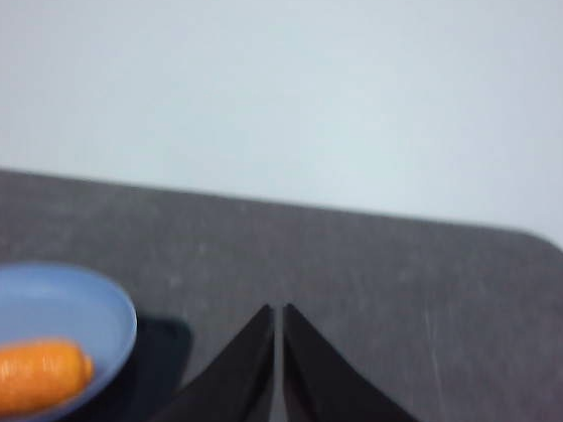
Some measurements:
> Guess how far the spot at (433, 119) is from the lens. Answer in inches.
It's 27 in away.
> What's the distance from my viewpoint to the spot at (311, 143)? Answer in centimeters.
It's roughly 71 cm from the lens.
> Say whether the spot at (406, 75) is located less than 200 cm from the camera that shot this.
Yes.
